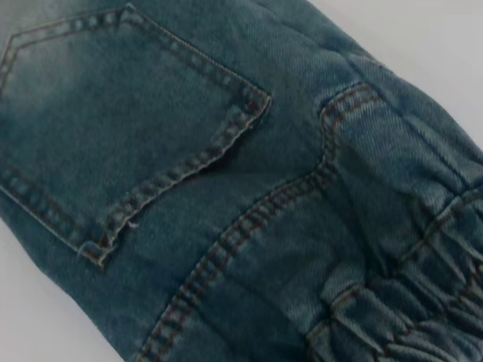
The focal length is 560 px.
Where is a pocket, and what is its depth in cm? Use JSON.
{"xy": [103, 110], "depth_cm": 28.4}
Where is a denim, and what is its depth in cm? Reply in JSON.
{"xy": [196, 191], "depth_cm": 25.2}
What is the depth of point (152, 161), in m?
0.265
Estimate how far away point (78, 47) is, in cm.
30.3
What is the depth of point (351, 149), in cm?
23.5
